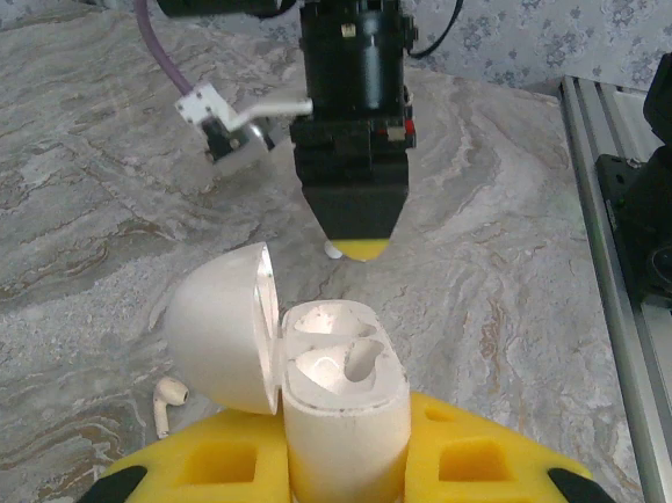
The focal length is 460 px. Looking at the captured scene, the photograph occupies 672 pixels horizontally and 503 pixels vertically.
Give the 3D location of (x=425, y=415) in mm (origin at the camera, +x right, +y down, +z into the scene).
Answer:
(15, 27, 76)

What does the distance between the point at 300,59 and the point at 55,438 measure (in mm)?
502

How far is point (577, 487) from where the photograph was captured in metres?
0.057

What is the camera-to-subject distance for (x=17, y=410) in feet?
0.803

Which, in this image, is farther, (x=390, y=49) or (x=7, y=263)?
(x=7, y=263)

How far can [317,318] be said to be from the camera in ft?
0.302

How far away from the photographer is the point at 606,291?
353 mm

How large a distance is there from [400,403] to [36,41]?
2.232 ft

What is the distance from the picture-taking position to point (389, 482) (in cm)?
6.7

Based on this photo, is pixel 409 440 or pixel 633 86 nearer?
pixel 409 440

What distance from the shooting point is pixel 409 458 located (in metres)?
0.064

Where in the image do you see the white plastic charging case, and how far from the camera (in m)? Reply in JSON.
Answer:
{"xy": [345, 437], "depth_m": 0.063}

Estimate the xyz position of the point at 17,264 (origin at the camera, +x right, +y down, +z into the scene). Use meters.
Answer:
(-0.220, 0.009, 0.313)

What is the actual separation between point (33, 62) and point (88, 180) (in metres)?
0.249

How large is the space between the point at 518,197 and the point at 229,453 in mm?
407

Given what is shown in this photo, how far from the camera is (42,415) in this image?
0.244m

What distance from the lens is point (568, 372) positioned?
293 millimetres

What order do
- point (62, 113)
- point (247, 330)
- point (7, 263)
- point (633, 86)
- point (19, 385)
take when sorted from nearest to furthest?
point (247, 330)
point (19, 385)
point (7, 263)
point (62, 113)
point (633, 86)
